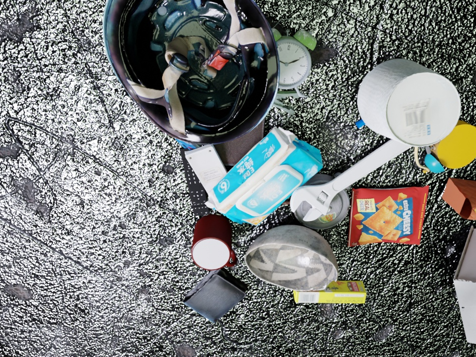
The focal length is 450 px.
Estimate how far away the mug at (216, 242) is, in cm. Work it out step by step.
Edges: (213, 214), (213, 270)
True size ~ 10.6 cm
Size in pixels = 270 - 214 = 56 px
Distance from the camera = focal length * true size / size in pixels = 450 * 10.6 / 56 = 85.2 cm
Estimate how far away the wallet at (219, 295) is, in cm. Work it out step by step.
Edges: (196, 312), (233, 276)
True size ~ 10.7 cm
Size in pixels = sqrt((233 - 196)**2 + (312 - 276)**2) = 52 px
Distance from the camera = focal length * true size / size in pixels = 450 * 10.7 / 52 = 92.6 cm
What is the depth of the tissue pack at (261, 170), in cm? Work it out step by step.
Edges: (226, 216), (304, 141)
True size ~ 19.1 cm
Size in pixels = sqrt((304 - 226)**2 + (216 - 141)**2) = 108 px
Distance from the camera = focal length * true size / size in pixels = 450 * 19.1 / 108 = 79.6 cm
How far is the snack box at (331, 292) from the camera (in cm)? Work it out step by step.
Edges: (293, 292), (366, 292)
True size ~ 15.2 cm
Size in pixels = 366 - 293 = 73 px
Distance from the camera = focal length * true size / size in pixels = 450 * 15.2 / 73 = 93.7 cm
